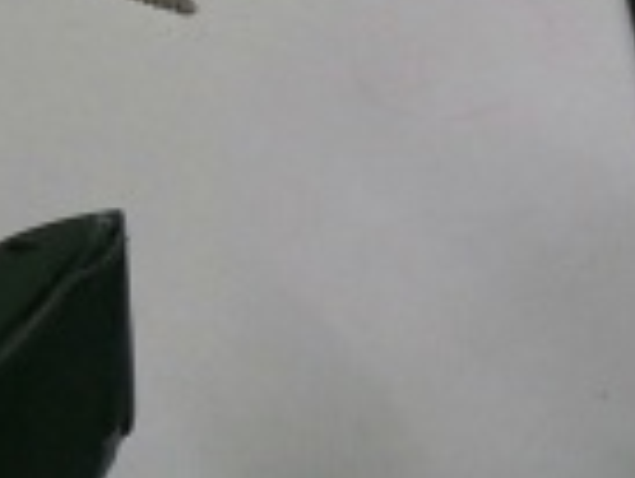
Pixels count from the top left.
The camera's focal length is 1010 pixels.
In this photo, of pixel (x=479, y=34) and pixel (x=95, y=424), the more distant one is pixel (x=479, y=34).
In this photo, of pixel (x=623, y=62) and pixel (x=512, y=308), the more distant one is pixel (x=623, y=62).
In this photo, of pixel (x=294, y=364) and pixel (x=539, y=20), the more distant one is pixel (x=539, y=20).
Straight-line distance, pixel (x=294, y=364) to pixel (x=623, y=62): 8.2 centimeters.
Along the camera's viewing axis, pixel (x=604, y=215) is 15.8 centimeters out.
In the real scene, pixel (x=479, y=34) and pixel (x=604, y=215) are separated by 5.1 centimeters, point to point.
